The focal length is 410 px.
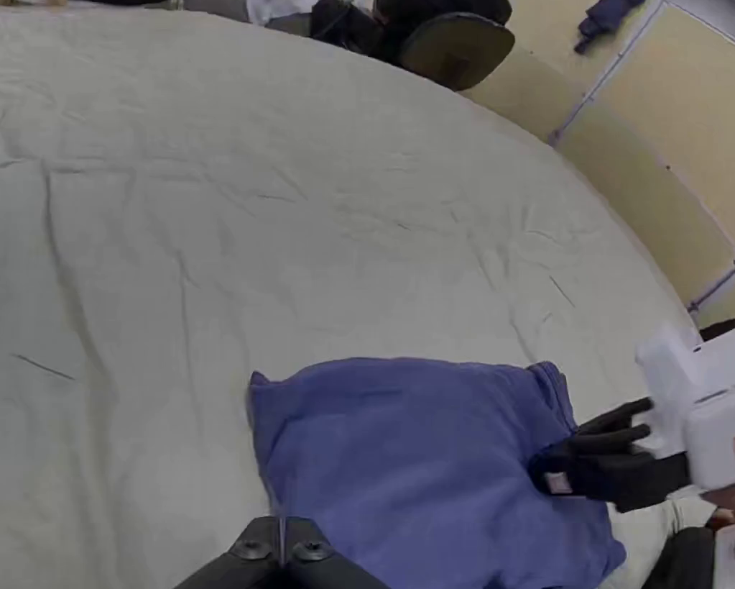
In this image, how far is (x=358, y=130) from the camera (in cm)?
56.2

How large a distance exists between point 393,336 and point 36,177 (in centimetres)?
32.3

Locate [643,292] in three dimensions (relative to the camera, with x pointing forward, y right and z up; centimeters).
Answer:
(78.8, 61.3, 2.1)

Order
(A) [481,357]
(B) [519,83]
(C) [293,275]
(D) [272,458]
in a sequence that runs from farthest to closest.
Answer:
(B) [519,83] → (A) [481,357] → (C) [293,275] → (D) [272,458]

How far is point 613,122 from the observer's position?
153.5cm

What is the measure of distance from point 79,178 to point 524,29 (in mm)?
2442

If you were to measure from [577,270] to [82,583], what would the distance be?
0.711 meters

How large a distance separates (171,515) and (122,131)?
1.166 ft

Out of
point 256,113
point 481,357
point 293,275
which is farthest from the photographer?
point 256,113

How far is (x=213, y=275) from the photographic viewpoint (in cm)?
27.5

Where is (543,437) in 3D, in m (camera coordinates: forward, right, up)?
(0.295, 0.143, -0.107)

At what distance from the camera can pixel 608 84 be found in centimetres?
154.1

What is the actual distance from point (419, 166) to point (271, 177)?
25.9 centimetres

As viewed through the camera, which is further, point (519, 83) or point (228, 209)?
point (519, 83)

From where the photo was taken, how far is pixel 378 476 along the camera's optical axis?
200 mm

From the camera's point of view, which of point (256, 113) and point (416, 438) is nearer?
point (416, 438)

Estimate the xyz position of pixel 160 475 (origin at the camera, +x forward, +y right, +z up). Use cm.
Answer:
(17.4, -10.3, -9.1)

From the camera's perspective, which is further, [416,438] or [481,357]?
[481,357]

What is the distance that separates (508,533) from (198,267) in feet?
0.890

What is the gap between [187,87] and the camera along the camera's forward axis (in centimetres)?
44.8

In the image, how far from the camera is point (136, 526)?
15.2 centimetres

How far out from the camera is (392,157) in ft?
1.786

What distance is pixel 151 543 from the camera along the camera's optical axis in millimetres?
150
